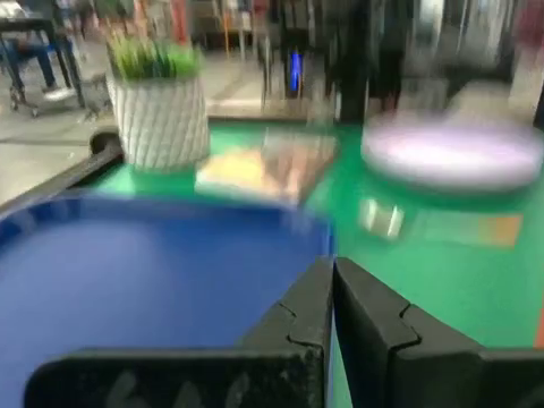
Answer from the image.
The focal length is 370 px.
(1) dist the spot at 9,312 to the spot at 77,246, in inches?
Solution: About 4.0 in.
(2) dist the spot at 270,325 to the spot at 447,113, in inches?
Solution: About 37.2 in.
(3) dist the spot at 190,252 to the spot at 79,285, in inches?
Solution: About 4.2 in.
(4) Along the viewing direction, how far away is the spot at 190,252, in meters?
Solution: About 0.404 m.
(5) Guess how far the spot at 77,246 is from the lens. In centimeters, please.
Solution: About 42.4 cm.
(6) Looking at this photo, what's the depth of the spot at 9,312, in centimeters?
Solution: About 33.7 cm.
